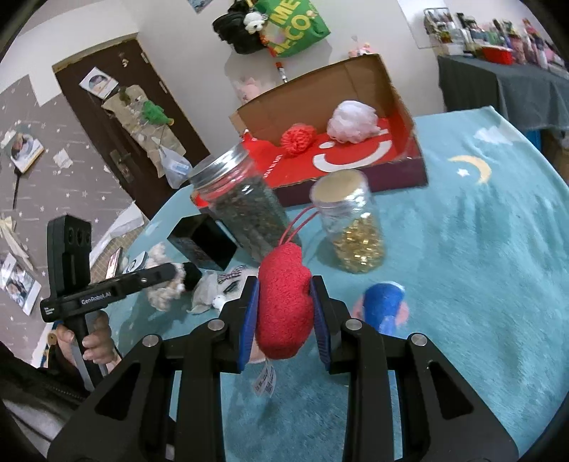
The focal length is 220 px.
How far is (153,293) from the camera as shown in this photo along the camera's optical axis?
0.670 ft

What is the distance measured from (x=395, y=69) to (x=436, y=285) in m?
1.274

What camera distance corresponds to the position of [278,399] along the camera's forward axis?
123 millimetres

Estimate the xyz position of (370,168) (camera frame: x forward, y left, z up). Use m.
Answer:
(0.207, -0.090, 0.060)

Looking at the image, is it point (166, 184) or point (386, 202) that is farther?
point (166, 184)

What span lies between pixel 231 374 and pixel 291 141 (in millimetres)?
386

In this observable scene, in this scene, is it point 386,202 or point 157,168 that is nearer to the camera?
point 386,202

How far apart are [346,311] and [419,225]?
5.52 inches

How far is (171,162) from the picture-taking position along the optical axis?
1328 millimetres

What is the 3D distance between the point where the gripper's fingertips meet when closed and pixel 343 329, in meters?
0.059

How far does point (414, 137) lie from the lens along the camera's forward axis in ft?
0.544

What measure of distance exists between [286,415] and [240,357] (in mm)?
100

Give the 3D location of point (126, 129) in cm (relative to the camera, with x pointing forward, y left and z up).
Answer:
(111.5, 107.0, 66.9)

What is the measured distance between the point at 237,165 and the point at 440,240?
0.594 feet

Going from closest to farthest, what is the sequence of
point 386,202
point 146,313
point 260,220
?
point 260,220
point 386,202
point 146,313

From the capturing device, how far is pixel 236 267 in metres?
0.244

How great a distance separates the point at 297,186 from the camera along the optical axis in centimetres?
25.5

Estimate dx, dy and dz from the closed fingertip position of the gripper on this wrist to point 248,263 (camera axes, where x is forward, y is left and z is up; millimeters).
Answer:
(129, 42, -7)

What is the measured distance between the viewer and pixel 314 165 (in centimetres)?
35.1

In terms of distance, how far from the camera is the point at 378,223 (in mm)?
159

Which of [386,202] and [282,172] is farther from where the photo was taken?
[282,172]

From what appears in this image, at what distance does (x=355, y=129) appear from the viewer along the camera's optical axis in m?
0.325

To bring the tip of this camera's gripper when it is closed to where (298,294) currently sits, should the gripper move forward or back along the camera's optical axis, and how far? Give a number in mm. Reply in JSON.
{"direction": "back", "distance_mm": 21}

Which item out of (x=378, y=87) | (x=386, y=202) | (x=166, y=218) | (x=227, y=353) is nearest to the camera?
(x=227, y=353)

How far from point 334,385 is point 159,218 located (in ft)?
2.218

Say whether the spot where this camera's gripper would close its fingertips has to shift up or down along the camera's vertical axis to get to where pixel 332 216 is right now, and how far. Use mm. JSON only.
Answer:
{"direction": "up", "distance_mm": 43}

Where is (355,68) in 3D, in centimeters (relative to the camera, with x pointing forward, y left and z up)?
(32.6, -14.0, 30.5)
